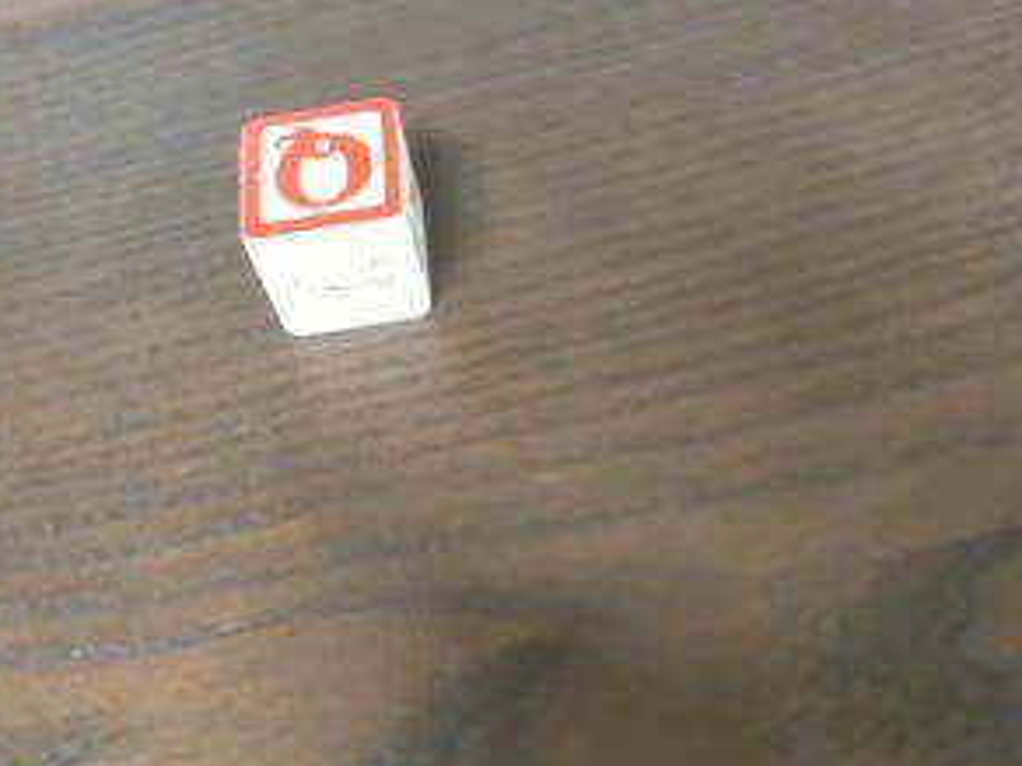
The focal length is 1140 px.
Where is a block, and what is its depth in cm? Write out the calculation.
Position in the image: (327, 173)
Endpoints: (312, 108), (348, 325)
Apparent size = √((348 - 312)² + (325 - 108)²) = 220 px
Real size ≈ 4.1 cm
Depth = focal length · real size / apparent size = 1140 · 4.1 / 220 = 21.2 cm
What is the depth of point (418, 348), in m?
0.223
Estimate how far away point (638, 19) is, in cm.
25.7
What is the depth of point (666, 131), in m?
0.241
